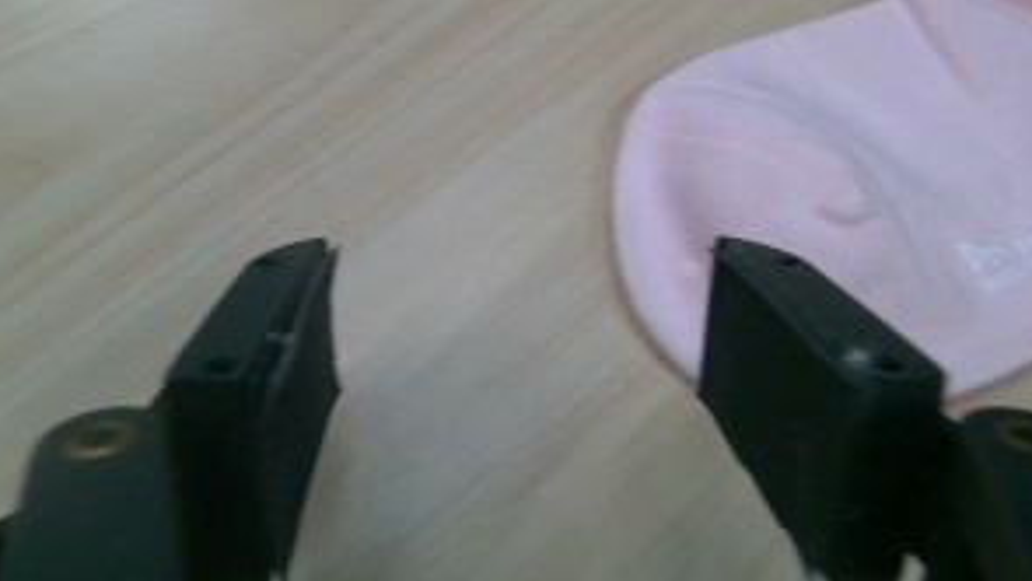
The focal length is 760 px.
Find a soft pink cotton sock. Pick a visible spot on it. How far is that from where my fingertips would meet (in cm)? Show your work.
Where the fingertips would meet: pixel (512, 299), depth ≈ 11.4 cm
Soft pink cotton sock: pixel (935, 138), depth ≈ 16.3 cm
Ahead = object depth - fingertip depth = 16.3 - 11.4 = 4.9 cm
Right of the fingertips ≈ 9.6 cm
Down from the fingertips ≈ -3.1 cm
Straight-line distance = √(ahead² + right² + down²) = √(4.9² + 9.6² + (-3.1)²) = 11.2 cm
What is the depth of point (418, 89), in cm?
15.6
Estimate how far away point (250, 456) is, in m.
0.070
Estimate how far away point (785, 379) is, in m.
0.078
